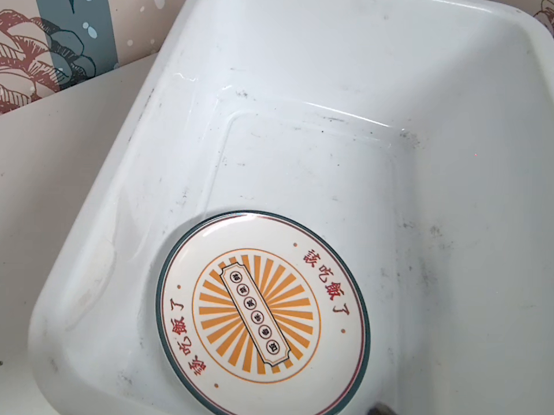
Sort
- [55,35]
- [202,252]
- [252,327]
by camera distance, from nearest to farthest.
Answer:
[252,327] → [202,252] → [55,35]

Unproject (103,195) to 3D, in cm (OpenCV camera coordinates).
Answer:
(-10.2, -0.7, 21.3)

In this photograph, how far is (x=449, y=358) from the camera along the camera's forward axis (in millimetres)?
373

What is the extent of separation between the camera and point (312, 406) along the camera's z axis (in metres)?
0.322

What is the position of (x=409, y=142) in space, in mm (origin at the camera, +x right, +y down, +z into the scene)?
(147, -72, 518)

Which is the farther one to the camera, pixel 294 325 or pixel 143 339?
pixel 294 325

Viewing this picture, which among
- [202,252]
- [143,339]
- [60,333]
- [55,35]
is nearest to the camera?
[60,333]

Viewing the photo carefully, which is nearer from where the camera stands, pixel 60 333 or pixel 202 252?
pixel 60 333

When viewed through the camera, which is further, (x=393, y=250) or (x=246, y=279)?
(x=393, y=250)

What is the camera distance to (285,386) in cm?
32.3

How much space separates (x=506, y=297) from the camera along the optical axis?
0.339 m

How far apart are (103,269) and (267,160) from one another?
260 millimetres

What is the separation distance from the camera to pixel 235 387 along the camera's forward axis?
1.015ft

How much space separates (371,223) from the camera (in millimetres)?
444

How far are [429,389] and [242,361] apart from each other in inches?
6.01

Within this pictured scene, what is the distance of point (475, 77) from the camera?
44.7 cm

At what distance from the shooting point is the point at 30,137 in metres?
0.388

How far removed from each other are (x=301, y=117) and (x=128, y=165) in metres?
0.308

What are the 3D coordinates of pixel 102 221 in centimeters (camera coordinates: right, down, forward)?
(-10.0, 0.8, 20.8)

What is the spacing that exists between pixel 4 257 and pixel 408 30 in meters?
0.452

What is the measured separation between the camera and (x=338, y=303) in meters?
0.375

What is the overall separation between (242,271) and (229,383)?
0.308 ft

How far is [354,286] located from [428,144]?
201 millimetres
